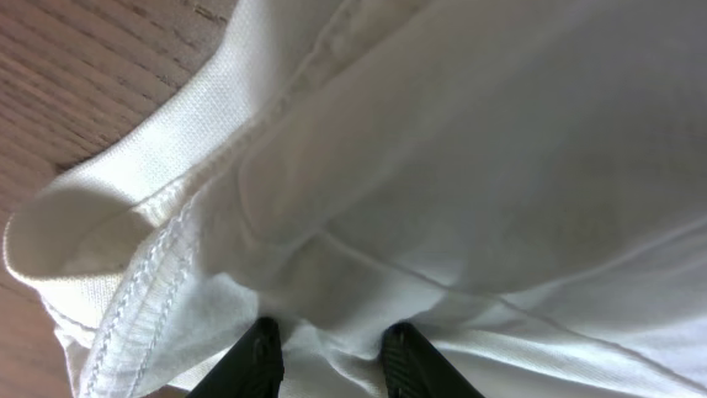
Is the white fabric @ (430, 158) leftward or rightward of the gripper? My answer: right.
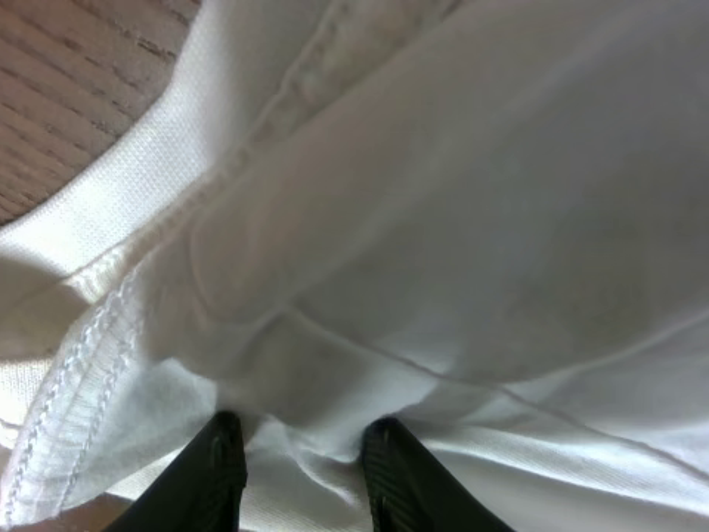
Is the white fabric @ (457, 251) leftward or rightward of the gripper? My answer: right.
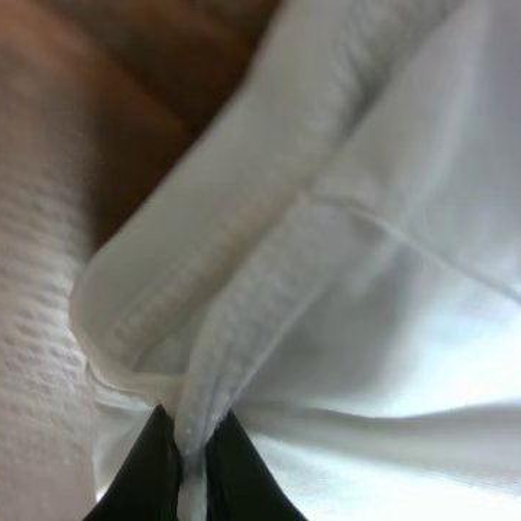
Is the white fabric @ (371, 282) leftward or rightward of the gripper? My answer: right.
